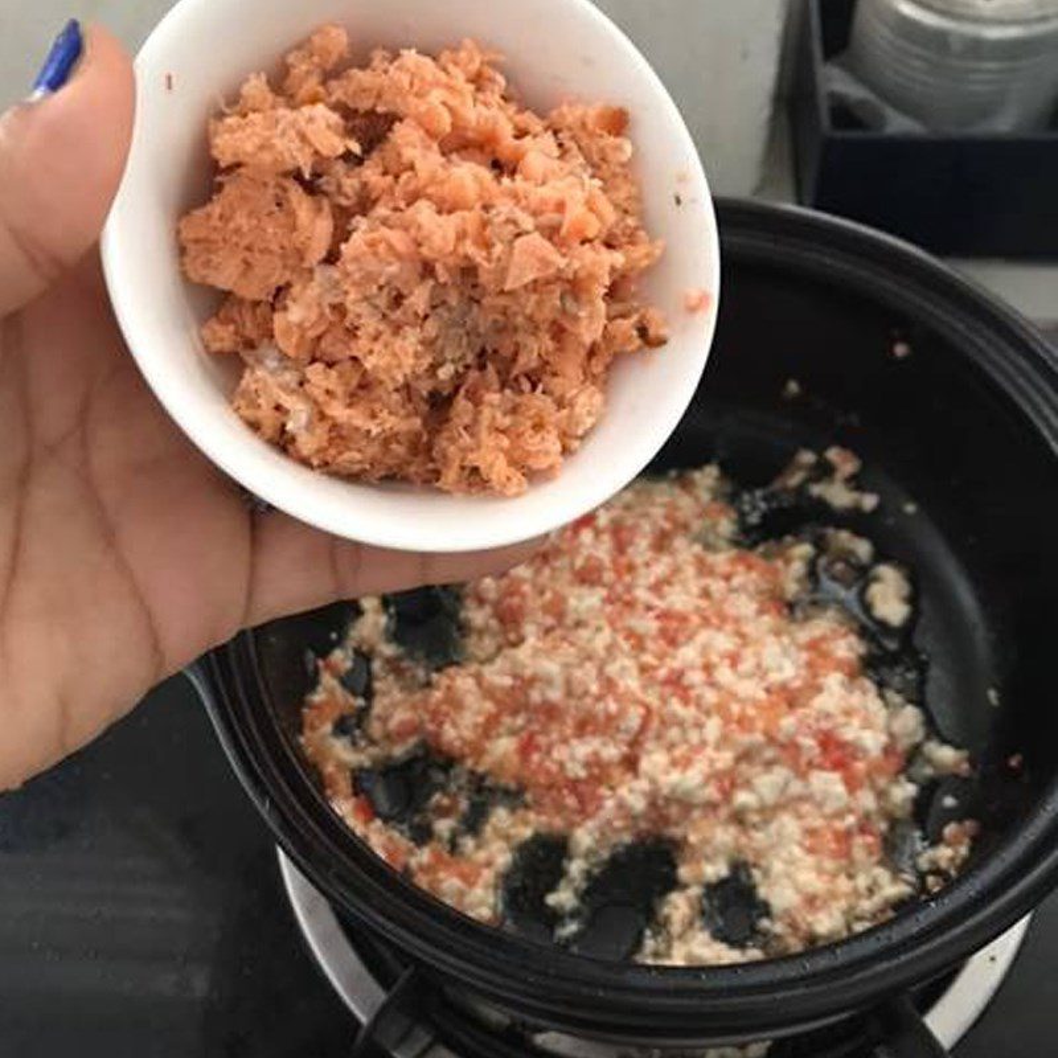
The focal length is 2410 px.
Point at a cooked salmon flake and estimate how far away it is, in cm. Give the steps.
Pixel: (421, 267)
Opposite edges: (214, 121), (603, 394)
Apparent span = √((603 - 214)² + (394 - 121)²) = 475 px
True span ≈ 7.0 cm
Depth = focal length × true span / apparent span = 2410 × 7.0 / 475 = 35.5 cm
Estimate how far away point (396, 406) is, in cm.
35.6
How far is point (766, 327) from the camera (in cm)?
47.7
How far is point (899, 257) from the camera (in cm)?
45.0
